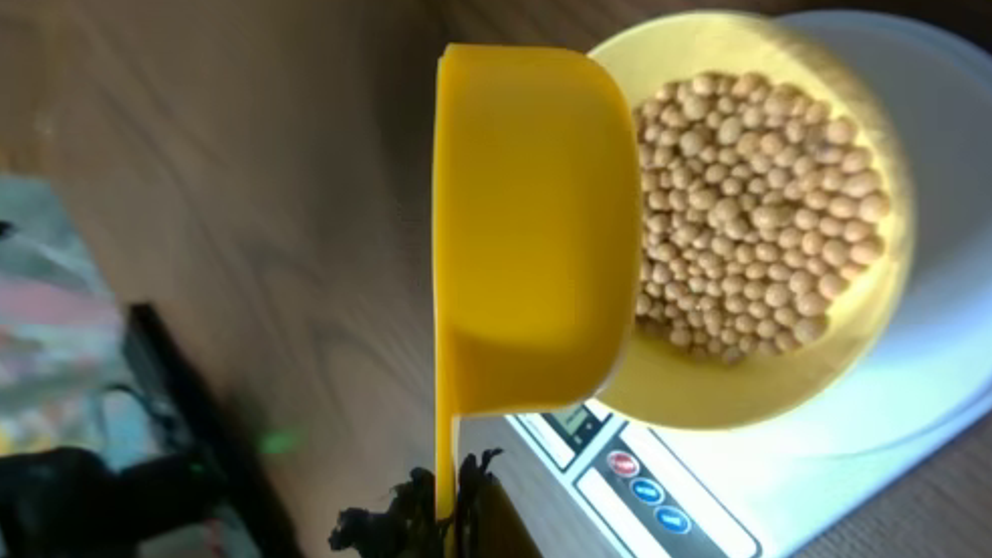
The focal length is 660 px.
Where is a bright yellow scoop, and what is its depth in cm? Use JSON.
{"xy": [533, 140], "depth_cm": 9.7}
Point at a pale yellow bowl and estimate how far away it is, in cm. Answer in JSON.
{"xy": [676, 391], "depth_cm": 20.8}
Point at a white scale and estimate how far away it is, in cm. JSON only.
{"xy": [708, 502], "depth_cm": 25.2}
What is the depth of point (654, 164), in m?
0.22
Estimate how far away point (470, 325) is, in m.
0.10
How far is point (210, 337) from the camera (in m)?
0.57
